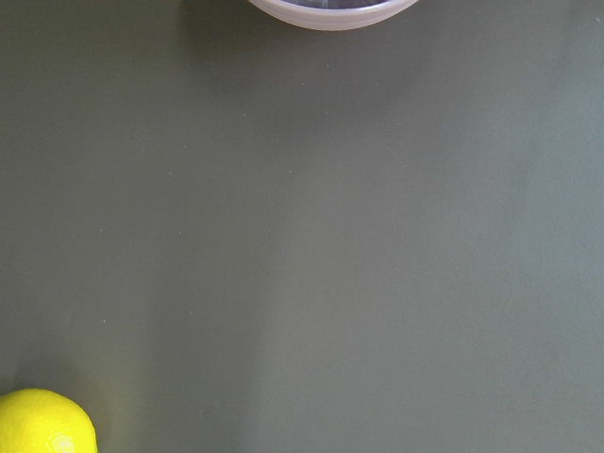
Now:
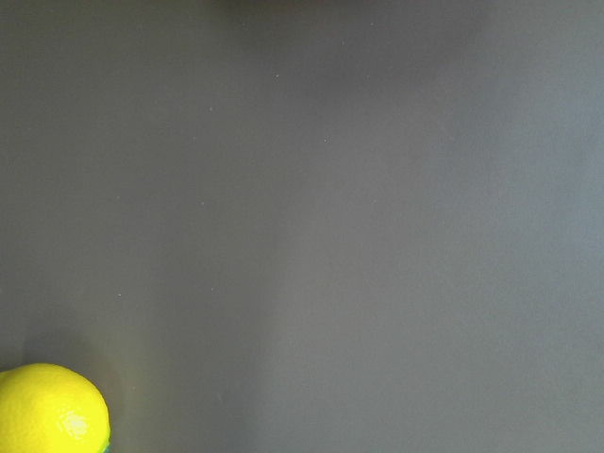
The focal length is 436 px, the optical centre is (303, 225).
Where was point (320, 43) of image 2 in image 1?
[282, 85]
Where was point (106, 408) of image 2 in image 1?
[93, 429]
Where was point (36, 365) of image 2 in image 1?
[26, 390]
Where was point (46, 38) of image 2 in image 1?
[33, 86]
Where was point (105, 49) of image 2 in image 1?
[87, 95]
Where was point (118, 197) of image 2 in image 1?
[101, 230]
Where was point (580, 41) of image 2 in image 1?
[516, 75]
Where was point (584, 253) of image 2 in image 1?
[531, 266]
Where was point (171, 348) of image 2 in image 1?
[153, 369]
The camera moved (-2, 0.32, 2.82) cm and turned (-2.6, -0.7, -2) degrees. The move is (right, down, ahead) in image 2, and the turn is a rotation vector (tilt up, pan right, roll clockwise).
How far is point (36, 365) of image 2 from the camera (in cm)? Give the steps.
Match in image 1: (26, 390)
Lens distortion: small
Corrected for the turn = (26, 390) rotated by (2.6, 0.7, 2) degrees = (32, 357)
Shift in y = 357 - 365 = -8 px, too small to triangulate
Depth by eye ≈ 31.2 cm
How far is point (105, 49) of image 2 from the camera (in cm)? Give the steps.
Match in image 1: (87, 95)
Lens distortion: small
Corrected for the turn = (87, 95) rotated by (2.6, 0.7, 2) degrees = (95, 67)
Shift in y = 67 - 49 = 18 px
Pixels from centre = 67 - 225 = -158 px
Depth = (focal length × move down - pixels from centre × move ahead) / shift = (436 × 0.32 - (-158) × 2.82) / 18 = (139.52 - (-445.56)) / 18 = 585.08 / 18 = 32.5 cm
